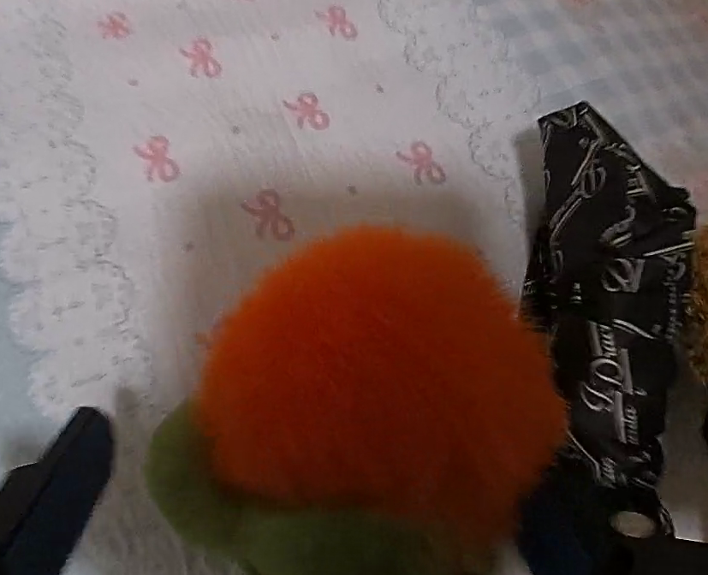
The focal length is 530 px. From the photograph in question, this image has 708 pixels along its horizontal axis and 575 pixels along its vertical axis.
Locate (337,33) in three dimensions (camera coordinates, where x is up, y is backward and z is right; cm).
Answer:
(8.2, -15.8, -0.4)

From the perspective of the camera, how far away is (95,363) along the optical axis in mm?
120

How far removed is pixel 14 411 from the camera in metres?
0.112

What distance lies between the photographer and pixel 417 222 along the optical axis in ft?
0.463

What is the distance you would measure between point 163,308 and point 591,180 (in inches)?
4.41

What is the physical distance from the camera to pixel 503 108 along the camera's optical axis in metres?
0.157

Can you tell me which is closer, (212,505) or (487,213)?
(212,505)

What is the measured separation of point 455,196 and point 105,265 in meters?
0.096

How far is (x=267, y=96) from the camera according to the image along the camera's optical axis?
0.147 m

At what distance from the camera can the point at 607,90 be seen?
16.7cm

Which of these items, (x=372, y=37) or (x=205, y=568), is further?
(x=372, y=37)

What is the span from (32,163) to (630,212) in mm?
162

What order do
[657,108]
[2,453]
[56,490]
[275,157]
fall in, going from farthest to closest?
[657,108], [275,157], [2,453], [56,490]

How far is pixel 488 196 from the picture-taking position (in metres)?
0.147

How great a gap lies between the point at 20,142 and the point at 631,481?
18.6cm

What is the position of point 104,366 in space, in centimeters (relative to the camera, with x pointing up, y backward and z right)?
(-2.0, -12.0, -6.1)

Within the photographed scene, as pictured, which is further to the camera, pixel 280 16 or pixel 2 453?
pixel 280 16

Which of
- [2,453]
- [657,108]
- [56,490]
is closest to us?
[56,490]

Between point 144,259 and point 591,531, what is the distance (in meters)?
0.118

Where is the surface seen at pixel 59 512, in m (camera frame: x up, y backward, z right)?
(-0.040, -0.076, -0.050)

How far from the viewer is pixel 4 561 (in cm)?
5.8

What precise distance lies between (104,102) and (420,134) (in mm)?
95

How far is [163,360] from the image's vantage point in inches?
4.81
